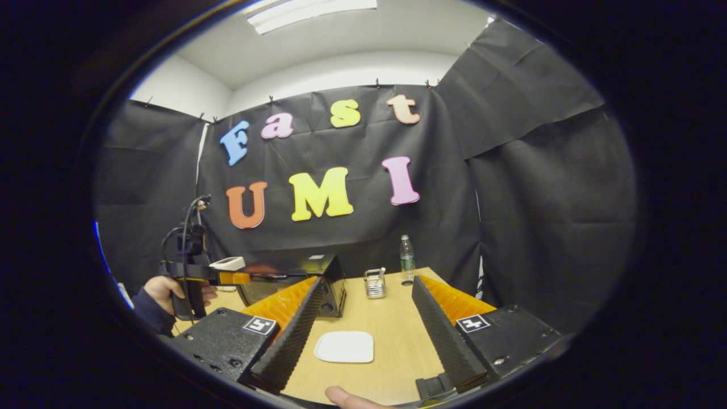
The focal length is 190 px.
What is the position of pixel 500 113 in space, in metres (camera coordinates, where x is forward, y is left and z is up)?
(0.552, -0.634, 0.508)

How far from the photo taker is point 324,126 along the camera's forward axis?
107.0 centimetres

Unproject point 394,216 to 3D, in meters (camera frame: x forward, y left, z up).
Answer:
(0.975, -0.156, -0.049)

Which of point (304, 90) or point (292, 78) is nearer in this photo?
point (304, 90)

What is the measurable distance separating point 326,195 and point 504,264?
1077mm

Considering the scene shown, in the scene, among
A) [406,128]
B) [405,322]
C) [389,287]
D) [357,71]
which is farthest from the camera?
[357,71]

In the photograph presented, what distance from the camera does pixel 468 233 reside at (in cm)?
91.8

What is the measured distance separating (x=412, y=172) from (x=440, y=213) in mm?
307

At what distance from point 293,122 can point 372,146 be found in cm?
60.5

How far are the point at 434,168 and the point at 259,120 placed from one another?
1318mm

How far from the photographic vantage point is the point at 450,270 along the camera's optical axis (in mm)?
913

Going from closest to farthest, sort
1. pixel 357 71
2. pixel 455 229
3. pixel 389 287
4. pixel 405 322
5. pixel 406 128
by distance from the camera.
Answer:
1. pixel 405 322
2. pixel 389 287
3. pixel 455 229
4. pixel 406 128
5. pixel 357 71

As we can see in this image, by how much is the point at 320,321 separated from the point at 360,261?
0.52 m

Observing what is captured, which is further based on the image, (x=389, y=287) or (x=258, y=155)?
(x=258, y=155)

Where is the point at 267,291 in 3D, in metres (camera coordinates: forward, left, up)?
(0.460, 0.315, -0.301)

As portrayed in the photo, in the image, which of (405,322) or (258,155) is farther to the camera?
(258,155)

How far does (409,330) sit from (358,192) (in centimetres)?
81.2

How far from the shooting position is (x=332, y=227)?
3.253ft

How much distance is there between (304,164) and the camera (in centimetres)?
104.4

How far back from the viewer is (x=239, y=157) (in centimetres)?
101.4

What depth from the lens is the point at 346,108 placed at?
1079 millimetres

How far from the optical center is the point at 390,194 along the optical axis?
0.99 m

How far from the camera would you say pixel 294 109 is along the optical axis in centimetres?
107.3
